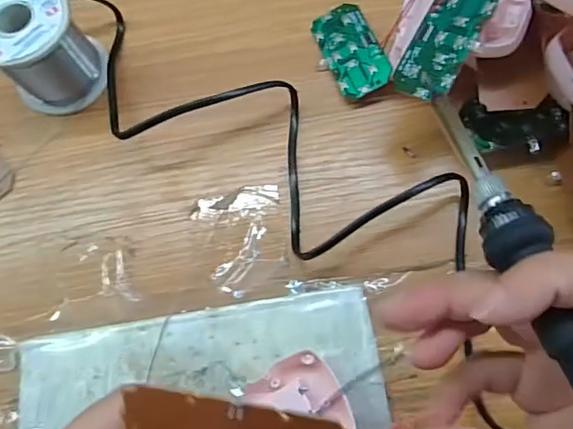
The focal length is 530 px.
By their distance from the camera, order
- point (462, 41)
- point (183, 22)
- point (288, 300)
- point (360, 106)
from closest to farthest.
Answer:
1. point (462, 41)
2. point (288, 300)
3. point (360, 106)
4. point (183, 22)

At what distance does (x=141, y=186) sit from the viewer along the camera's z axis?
13.81 inches

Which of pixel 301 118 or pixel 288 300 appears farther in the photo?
pixel 301 118

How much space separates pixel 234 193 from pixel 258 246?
0.039m

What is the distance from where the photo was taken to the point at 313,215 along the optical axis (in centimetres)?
32.9

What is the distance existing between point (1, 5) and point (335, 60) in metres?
0.204

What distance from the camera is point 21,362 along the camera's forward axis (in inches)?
12.71

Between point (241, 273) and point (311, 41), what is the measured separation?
0.171m

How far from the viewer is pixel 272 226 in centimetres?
33.5

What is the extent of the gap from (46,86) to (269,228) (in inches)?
7.00

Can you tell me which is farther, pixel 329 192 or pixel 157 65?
pixel 157 65

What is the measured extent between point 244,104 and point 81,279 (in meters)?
0.149

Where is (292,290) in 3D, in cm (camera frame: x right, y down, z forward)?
(0.6, 4.4, 31.8)

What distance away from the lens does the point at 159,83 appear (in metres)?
0.369

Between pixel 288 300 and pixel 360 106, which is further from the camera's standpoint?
pixel 360 106

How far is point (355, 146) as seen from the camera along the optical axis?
339 mm

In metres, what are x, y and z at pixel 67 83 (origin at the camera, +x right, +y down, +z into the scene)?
(-0.144, -0.089, 0.367)

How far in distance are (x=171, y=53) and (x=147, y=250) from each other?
140mm

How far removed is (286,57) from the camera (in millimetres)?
371

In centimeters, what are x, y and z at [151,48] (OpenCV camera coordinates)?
(-9.2, -11.8, 37.7)

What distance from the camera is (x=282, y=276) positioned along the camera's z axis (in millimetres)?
323

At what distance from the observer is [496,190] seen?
7.08 inches

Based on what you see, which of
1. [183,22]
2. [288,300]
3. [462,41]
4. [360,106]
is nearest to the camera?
[462,41]
